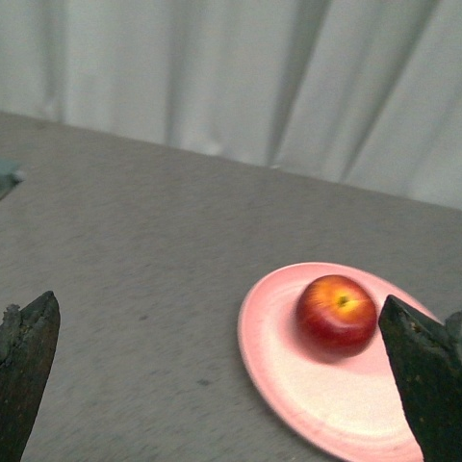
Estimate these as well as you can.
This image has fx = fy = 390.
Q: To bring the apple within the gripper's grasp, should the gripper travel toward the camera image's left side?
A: no
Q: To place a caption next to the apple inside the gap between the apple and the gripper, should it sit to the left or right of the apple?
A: left
